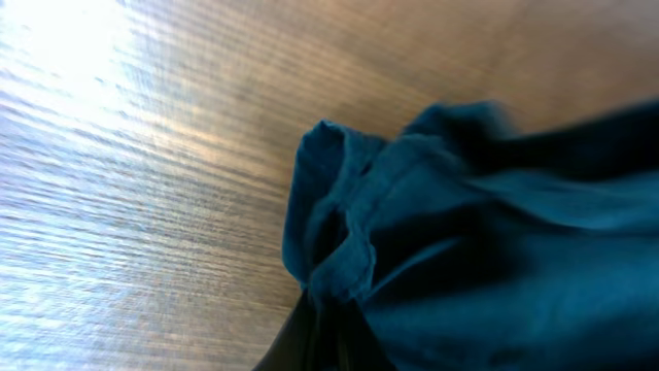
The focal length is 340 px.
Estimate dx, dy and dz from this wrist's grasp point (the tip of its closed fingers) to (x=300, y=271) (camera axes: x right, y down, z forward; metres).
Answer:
(-0.009, -0.007, 0.011)

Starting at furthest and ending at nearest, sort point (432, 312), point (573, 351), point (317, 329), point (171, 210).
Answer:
point (573, 351) > point (432, 312) > point (171, 210) > point (317, 329)

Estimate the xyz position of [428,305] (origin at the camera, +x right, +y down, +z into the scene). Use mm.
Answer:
(35, 43, 119)

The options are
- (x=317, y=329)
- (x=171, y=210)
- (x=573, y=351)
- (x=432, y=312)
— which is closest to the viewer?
(x=317, y=329)

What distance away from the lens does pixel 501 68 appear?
0.386 feet

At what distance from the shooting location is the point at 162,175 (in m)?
0.096

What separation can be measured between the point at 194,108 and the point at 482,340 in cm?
13.3

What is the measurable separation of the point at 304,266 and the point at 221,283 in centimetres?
2.7

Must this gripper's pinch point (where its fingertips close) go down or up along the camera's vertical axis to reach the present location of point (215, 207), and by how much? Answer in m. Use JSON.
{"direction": "up", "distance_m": 0.027}

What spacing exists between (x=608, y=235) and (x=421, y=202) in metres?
0.085

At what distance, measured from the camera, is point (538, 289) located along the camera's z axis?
0.130 metres

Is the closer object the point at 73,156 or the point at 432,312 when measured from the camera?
the point at 73,156

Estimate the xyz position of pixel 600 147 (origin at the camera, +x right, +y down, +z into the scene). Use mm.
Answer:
(103, -15, 126)

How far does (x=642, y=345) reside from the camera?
15.2 cm

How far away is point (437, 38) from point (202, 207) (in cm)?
9.3

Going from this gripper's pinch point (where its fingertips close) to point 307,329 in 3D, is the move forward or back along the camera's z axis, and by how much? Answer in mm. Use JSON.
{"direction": "back", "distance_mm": 27}

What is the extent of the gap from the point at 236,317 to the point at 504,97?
4.75 inches

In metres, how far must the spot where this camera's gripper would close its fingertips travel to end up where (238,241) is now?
0.034

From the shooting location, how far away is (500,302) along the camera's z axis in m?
0.127

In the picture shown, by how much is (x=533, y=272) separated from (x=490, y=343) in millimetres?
33

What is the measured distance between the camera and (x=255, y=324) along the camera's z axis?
11.1 centimetres

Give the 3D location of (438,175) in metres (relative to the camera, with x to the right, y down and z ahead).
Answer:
(0.035, -0.003, 0.110)

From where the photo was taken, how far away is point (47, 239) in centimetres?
9.2

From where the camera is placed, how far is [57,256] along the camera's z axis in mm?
93

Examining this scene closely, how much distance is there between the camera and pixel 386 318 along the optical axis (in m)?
0.115

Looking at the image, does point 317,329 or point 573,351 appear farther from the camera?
point 573,351
